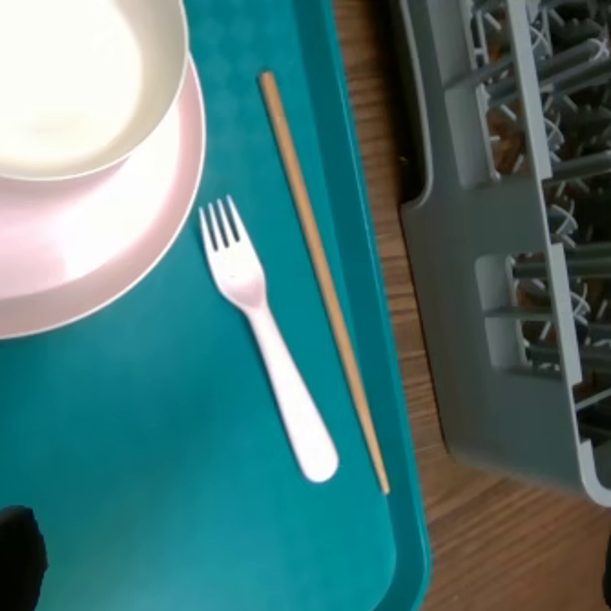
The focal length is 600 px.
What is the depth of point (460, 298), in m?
0.321
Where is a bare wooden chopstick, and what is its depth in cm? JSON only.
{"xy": [270, 88], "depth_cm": 30.1}
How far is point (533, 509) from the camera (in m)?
0.409
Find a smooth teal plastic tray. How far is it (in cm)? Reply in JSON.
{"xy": [99, 422], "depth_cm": 28.1}
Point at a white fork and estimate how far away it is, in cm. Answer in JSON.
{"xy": [238, 272], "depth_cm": 29.8}
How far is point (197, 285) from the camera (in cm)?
29.6
